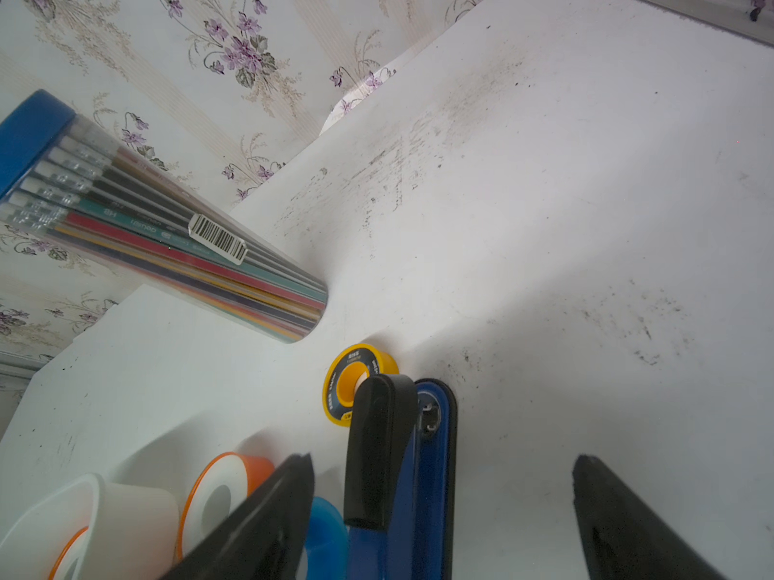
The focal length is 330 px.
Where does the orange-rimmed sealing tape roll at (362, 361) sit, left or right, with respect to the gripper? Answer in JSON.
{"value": "left"}
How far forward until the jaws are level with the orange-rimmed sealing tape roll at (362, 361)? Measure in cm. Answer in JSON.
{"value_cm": 12.2}
